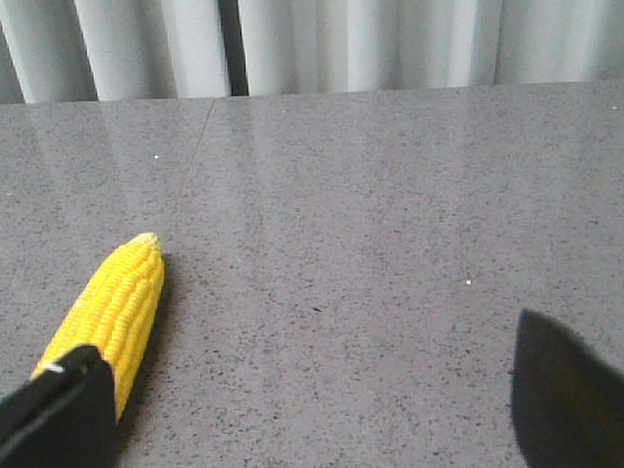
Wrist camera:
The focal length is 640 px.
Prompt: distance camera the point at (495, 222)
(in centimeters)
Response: 50 cm

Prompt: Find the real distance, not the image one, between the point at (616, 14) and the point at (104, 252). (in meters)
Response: 0.57 m

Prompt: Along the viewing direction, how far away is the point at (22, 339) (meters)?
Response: 0.42 m

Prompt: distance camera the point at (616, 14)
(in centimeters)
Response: 68 cm

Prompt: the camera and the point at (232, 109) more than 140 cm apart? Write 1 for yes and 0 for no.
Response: 0

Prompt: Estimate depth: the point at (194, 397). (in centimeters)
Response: 38 cm

